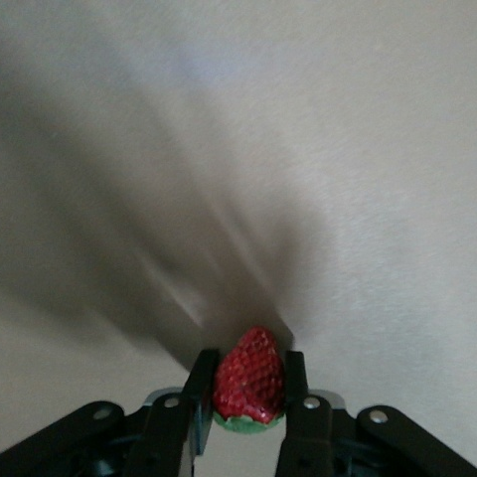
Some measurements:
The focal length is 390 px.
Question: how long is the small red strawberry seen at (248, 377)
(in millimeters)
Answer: Looks like 36 millimeters.

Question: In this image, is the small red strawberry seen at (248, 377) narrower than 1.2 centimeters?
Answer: no

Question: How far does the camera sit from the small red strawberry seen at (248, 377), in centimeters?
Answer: Approximately 13.4 centimeters.

